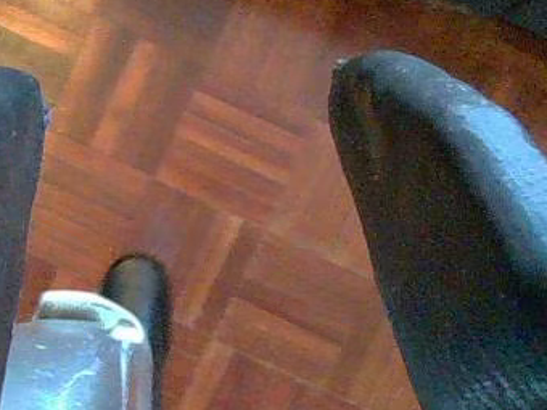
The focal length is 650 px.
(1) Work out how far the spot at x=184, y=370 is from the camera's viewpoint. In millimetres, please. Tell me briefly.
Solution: Somewhere near 675 millimeters.
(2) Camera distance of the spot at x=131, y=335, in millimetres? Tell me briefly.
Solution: Close to 289 millimeters.
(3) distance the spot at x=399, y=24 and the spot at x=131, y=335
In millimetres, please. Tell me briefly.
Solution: Around 488 millimeters, point to point.
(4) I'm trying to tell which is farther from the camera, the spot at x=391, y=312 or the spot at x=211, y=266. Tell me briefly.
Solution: My answer is the spot at x=211, y=266.
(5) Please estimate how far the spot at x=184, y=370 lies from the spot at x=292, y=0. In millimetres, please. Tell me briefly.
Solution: Approximately 395 millimeters.
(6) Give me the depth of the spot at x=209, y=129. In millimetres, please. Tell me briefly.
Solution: Somewhere near 661 millimeters.
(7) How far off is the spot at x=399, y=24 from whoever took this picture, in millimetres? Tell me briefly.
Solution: 670 millimeters or so.
